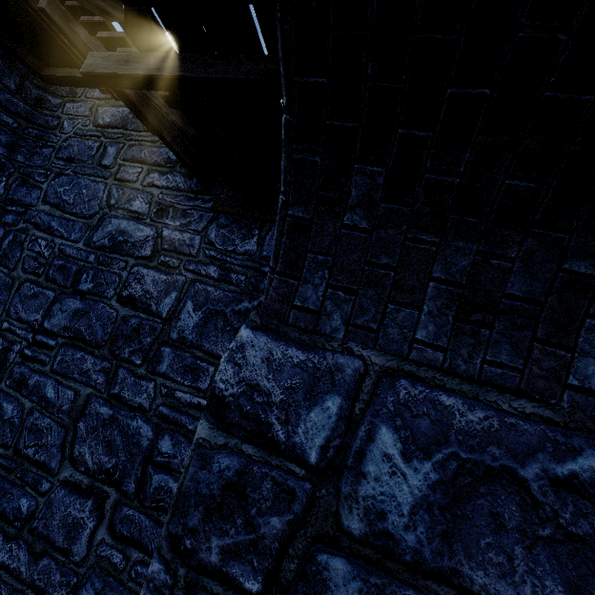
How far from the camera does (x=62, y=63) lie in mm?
4941

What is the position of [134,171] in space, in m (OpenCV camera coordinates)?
(-2.44, -1.89, 4.56)

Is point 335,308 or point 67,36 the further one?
point 67,36

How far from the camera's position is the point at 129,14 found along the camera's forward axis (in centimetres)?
163

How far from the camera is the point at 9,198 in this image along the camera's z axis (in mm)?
5055

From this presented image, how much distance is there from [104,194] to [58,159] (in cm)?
131

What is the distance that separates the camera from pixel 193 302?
3.80 metres

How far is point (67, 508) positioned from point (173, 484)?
138 centimetres

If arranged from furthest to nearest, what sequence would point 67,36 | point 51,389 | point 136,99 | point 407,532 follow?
point 51,389 → point 67,36 → point 136,99 → point 407,532

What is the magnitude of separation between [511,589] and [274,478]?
3.60 ft

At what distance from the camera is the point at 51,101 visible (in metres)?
5.35

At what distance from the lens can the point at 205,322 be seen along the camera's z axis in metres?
3.70

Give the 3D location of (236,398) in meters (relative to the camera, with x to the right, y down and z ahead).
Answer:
(-0.34, 0.57, 1.74)

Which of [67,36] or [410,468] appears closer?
[410,468]

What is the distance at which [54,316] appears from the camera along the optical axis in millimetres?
4247

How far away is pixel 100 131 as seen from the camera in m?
4.95

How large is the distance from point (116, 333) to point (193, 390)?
135cm

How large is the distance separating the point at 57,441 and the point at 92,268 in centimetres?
224

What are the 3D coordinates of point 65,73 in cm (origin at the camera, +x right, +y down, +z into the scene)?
(-382, -368, 499)

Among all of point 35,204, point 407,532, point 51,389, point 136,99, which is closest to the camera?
point 407,532

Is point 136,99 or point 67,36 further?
point 67,36

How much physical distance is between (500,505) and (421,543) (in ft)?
1.26

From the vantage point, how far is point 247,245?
3.82m
